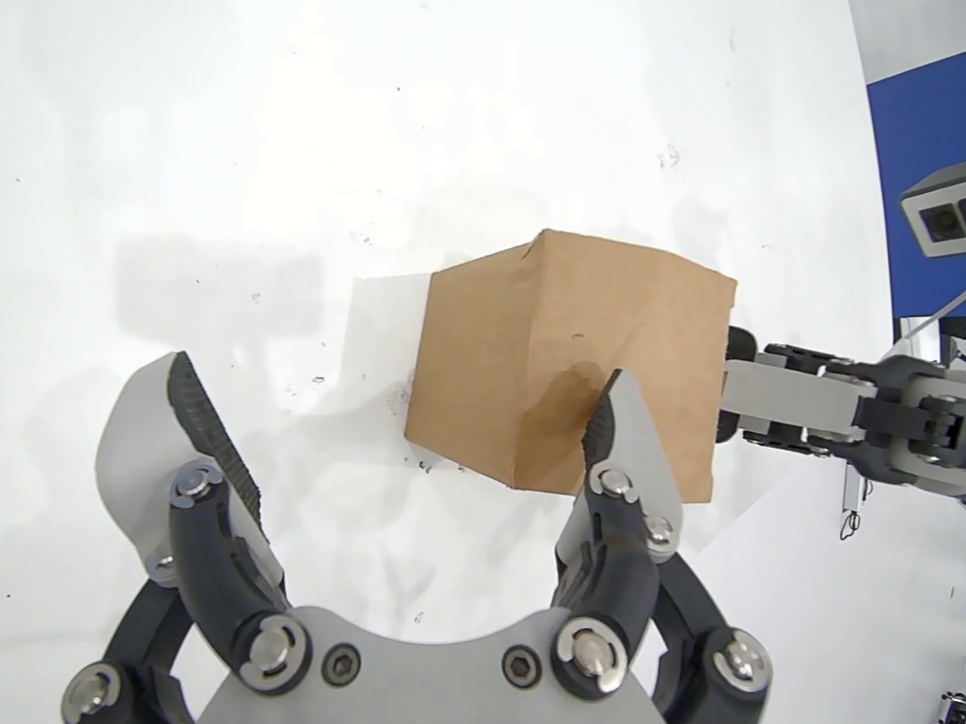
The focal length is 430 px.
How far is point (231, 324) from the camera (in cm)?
16.2
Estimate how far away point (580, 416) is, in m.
0.140
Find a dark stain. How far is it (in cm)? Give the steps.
Pixel: (558, 408)
Endpoints: (541, 487), (571, 369)
Size in the image = sqrt((571 - 541)^2 + (487 - 369)^2) = 122 px
True size: about 4.0 cm
Depth = focal length * true size / size in the image = 430 * 4.0 / 122 = 14.1 cm
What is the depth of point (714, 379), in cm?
15.7
